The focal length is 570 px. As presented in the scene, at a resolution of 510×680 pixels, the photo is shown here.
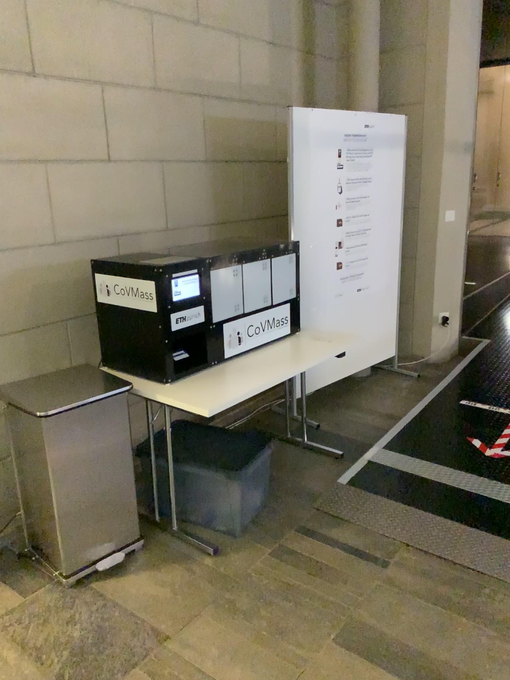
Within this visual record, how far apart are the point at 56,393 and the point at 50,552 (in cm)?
80

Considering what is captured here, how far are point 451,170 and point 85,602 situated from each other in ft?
12.6

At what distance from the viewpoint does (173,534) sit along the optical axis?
2.58 m

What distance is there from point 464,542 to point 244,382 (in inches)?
45.8

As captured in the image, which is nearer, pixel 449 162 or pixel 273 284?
pixel 273 284

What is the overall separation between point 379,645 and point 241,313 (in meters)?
1.52

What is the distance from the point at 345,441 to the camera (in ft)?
11.1

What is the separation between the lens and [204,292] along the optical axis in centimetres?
255

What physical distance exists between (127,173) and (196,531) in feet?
6.36

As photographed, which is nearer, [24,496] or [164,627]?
[164,627]

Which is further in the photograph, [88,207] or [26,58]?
[88,207]

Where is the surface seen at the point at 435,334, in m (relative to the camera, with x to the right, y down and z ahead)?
(1.51, 0.02, 4.69)

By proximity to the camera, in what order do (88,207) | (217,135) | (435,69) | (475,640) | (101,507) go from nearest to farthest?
(475,640) < (101,507) < (88,207) < (217,135) < (435,69)

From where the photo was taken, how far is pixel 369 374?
4426 mm

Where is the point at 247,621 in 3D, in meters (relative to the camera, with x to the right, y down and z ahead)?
(-0.02, 1.04, 2.04)

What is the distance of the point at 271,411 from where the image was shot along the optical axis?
379cm

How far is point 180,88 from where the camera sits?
133 inches

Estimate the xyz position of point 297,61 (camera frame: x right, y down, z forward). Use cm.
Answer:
(33, -204, 425)

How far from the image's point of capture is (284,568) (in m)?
2.31

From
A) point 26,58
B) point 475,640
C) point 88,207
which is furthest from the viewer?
point 88,207

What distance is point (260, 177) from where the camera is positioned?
415cm

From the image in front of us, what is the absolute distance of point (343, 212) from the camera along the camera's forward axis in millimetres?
3742

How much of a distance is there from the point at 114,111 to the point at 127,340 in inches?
52.1
